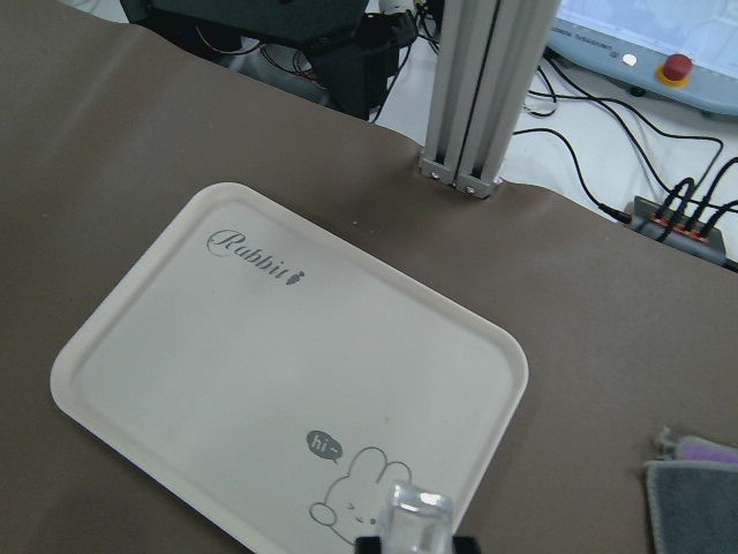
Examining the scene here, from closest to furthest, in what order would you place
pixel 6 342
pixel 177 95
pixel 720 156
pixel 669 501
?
pixel 669 501
pixel 6 342
pixel 177 95
pixel 720 156

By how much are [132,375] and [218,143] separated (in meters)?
0.218

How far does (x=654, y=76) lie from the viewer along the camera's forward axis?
60.9 cm

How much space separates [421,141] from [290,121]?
0.579 ft

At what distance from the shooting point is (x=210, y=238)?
449mm

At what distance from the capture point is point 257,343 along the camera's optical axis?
41.3 centimetres

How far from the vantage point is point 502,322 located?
41.9 centimetres

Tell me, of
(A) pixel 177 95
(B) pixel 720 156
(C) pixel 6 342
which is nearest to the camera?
(C) pixel 6 342

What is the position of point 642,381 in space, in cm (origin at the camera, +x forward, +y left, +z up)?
(40.0, -20.4, -8.0)

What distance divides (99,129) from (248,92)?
5.57 inches

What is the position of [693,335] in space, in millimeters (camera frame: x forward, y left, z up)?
(414, -251, -47)

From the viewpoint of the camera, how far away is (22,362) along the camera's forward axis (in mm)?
409

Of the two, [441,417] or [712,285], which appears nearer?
[441,417]

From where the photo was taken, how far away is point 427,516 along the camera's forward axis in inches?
6.41

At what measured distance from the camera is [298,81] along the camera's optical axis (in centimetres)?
61.0

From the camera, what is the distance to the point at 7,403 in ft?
1.302

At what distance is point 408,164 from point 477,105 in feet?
0.369

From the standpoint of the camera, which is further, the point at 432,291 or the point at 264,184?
the point at 264,184

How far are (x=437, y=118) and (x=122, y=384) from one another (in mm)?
311

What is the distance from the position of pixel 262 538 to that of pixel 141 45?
0.471 metres

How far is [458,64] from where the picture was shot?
1.145 feet

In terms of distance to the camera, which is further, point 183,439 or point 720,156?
point 720,156

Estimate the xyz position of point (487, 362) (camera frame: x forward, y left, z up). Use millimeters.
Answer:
(404, -88, -66)
